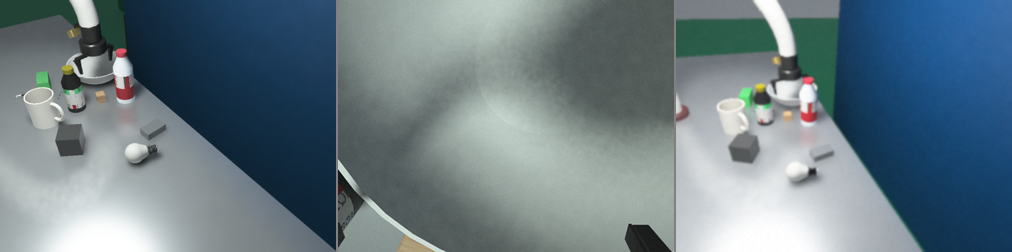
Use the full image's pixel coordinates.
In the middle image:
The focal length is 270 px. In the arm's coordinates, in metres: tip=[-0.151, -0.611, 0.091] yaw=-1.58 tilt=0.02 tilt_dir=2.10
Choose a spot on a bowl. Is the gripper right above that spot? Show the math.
Bowl: at (510, 120)
Spot straight below the gripper: (494, 146)
Offset right in the picture ≈ 0.010 m
Offset up in the picture ≈ 0.015 m
Picture right, in the arm's axes = (cos(yaw), sin(yaw)) = (cos(-1.58), sin(-1.58)) = (-0.009, -1.000)
Picture up, in the arm's axes = (-sin(yaw), cos(yaw)) = (1.000, -0.009)
Move = offset right · picture right + offset up · picture up = 0.010 · (-0.009, -1.000) + 0.015 · (1.000, -0.009) = (0.015, -0.010) m
New position = tip + move = (-0.151, -0.611) + (0.015, -0.010) = (-0.136, -0.621) m
Length of the move = √(0.015² + (-0.010)²) = 0.018 m
Lined up (within 0.02 m)? 0.018 < 0.02, so yes
